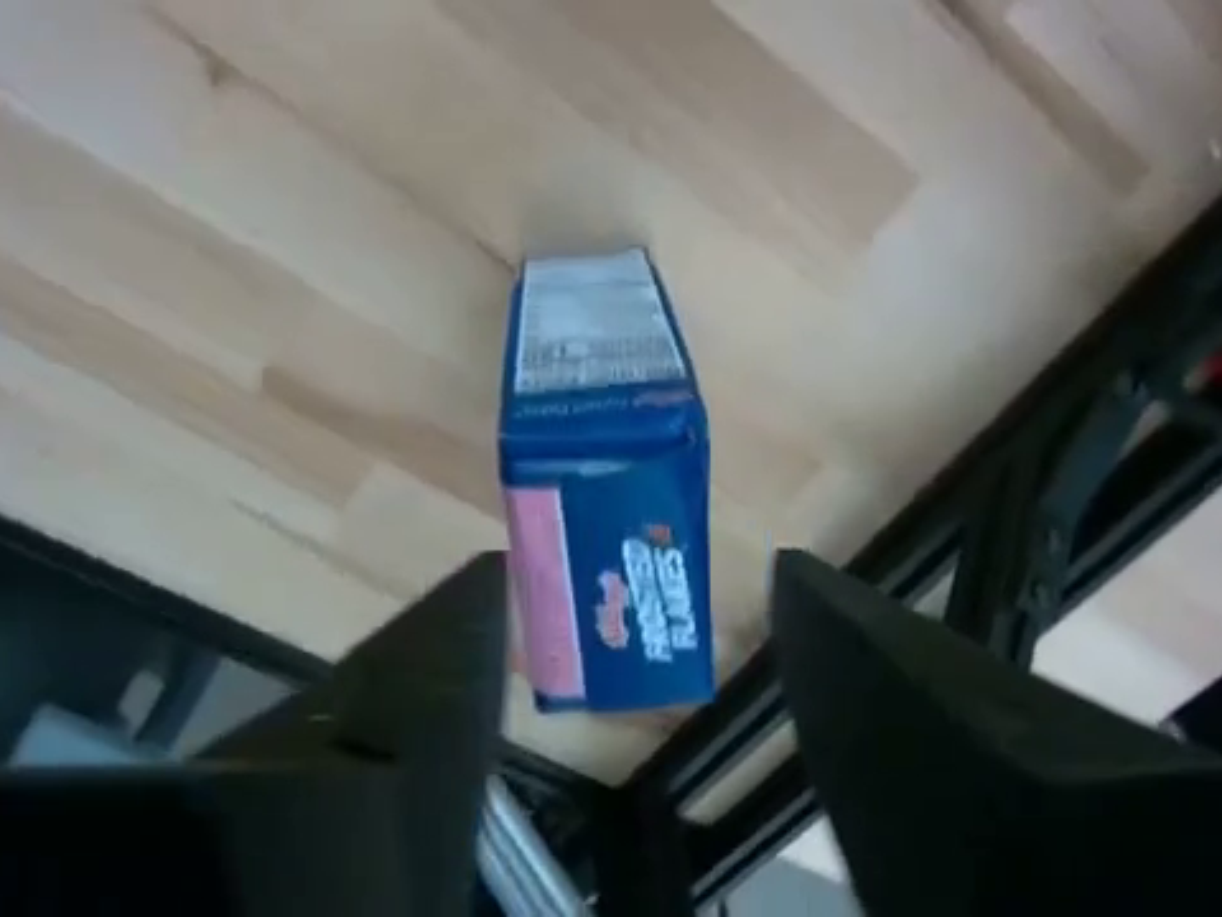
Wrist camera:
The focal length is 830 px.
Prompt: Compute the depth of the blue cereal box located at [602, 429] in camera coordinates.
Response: 15.5 centimeters.

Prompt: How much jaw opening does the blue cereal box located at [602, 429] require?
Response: 3.9 centimeters.

